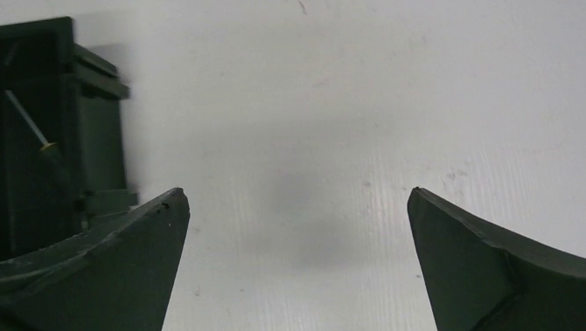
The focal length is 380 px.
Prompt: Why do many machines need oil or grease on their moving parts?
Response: It reduces friction and wear between the parts.

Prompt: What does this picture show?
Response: Two dark gripper fingers reach over a pale, marked surface, with a dark container holding a thin tool at the left edge.

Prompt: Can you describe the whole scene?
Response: A light, mostly bare surface with small scuffs and specks fills most of the view. A dark container stands at the left with a thin, rod-like tool inside it. Two dark gripper fingers come in from the lower left and lower right, with nothing held between them.

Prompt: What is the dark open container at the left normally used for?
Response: Holding or storing items

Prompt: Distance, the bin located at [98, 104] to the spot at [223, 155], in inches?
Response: I'd say 3.9 inches.

